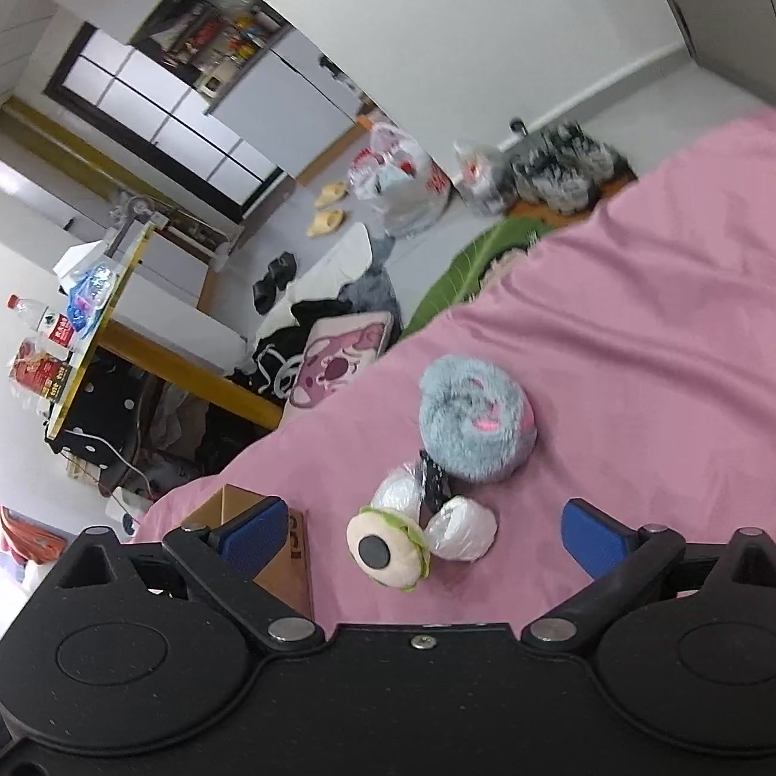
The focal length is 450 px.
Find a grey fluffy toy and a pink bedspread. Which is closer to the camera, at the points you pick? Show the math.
Grey fluffy toy: pixel (478, 429), depth: about 27.1 cm
Pink bedspread: pixel (694, 343), depth: about 23.4 cm
Comparison: 23.4 < 27.1
Closer: pink bedspread
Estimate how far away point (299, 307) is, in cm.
134.7
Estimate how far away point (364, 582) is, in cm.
33.8
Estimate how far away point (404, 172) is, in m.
1.10
